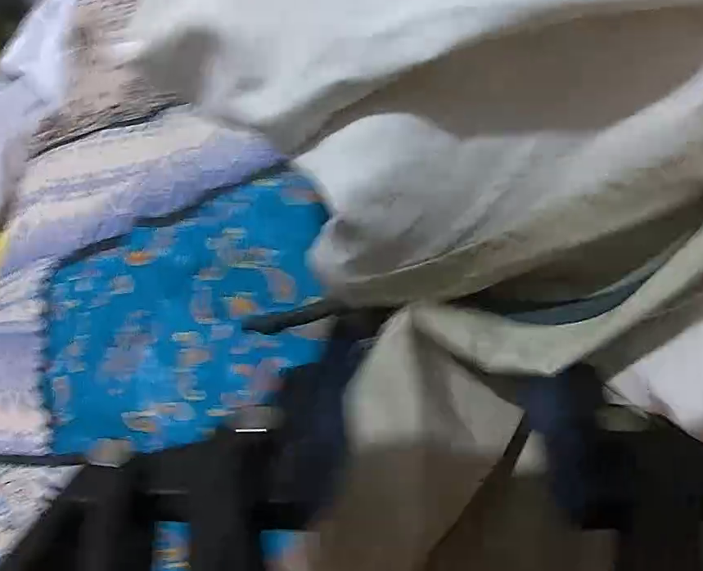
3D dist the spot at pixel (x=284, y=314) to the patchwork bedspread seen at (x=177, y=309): 59 mm
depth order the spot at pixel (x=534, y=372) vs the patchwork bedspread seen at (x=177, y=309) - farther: The patchwork bedspread seen at (x=177, y=309)
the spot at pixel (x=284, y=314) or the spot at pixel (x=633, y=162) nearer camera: The spot at pixel (x=633, y=162)
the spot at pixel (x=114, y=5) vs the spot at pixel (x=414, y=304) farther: The spot at pixel (x=114, y=5)
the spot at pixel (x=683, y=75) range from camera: 73 mm
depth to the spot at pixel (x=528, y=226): 87 mm
